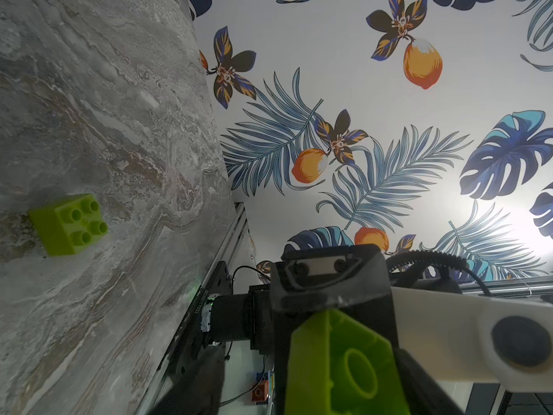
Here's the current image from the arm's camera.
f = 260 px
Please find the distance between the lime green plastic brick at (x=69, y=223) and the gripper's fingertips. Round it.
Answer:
0.18 meters.
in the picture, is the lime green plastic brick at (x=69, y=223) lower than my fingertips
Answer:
No.
